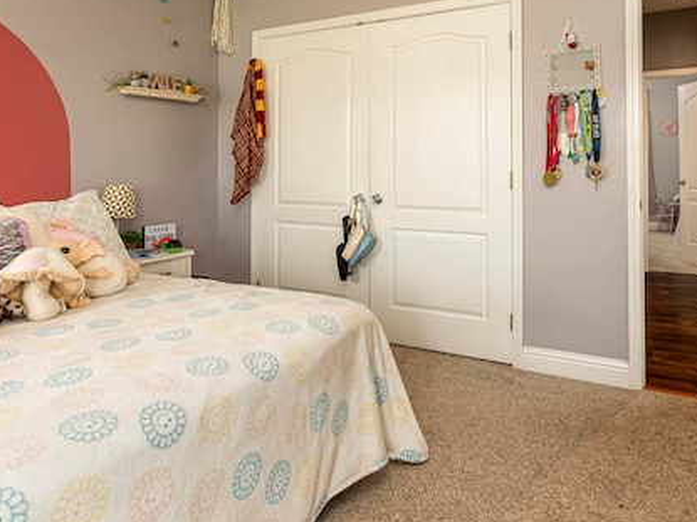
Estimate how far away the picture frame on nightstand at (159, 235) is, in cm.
320.3
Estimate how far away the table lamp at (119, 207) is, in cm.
287.1
